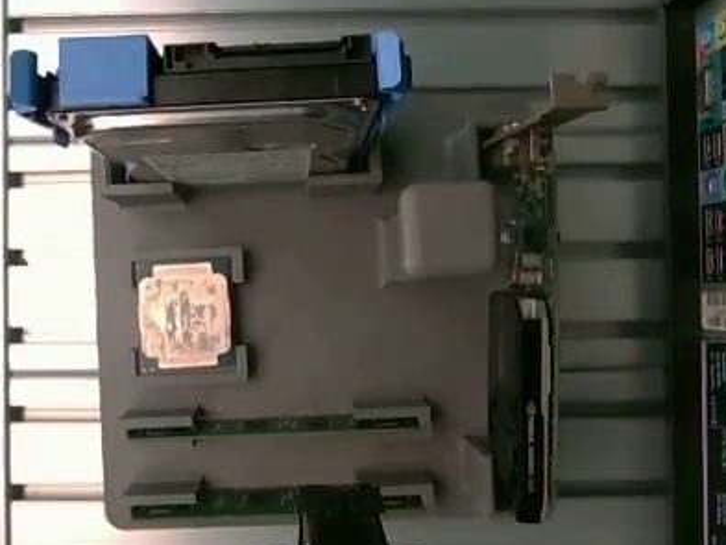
Question: Is the processor chip small enough across to fit a 3 centimeters opening?
A. No
B. Yes
Answer: A

